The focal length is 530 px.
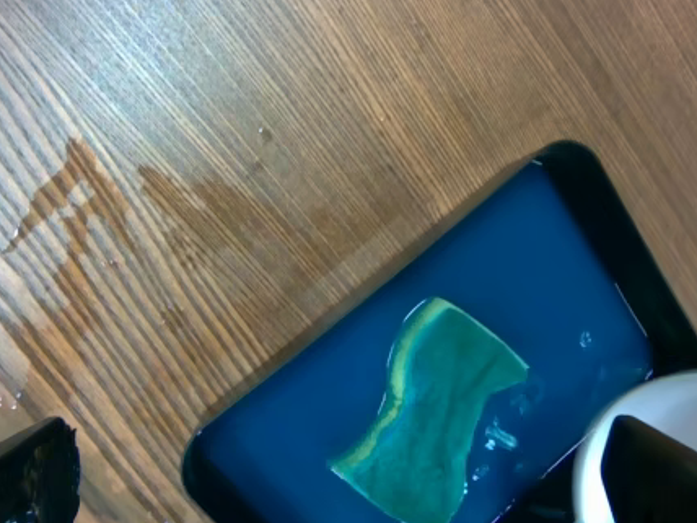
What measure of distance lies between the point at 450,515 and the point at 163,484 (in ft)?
0.51

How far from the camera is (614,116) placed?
33.5 centimetres

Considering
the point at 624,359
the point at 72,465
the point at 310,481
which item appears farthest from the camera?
the point at 624,359

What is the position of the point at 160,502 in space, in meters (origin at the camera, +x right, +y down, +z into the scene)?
(-0.101, 0.129, 0.281)

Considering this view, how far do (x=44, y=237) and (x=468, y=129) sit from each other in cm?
23.4

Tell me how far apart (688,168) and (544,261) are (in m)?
0.13

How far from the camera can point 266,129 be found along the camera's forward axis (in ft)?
0.91

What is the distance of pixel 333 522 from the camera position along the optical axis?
30.3 centimetres

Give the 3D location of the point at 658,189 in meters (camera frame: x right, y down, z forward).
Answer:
(0.204, -0.047, 0.349)

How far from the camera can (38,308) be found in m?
0.26

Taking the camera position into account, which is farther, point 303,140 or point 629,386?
point 629,386

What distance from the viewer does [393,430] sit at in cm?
28.3

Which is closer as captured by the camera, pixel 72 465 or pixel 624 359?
pixel 72 465

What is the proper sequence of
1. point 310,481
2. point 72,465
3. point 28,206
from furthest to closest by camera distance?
point 310,481, point 28,206, point 72,465

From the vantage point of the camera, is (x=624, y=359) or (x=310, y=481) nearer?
(x=310, y=481)

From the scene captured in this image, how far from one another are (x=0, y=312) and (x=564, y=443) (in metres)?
0.33

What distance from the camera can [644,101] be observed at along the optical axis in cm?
34.1

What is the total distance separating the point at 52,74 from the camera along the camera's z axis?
24.9cm

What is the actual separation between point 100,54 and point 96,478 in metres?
0.21

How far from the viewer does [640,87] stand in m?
0.34

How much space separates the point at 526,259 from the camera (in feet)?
1.05

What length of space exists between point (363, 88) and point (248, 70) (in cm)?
6.3

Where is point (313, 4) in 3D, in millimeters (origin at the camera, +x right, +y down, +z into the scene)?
(-19, -137, 279)
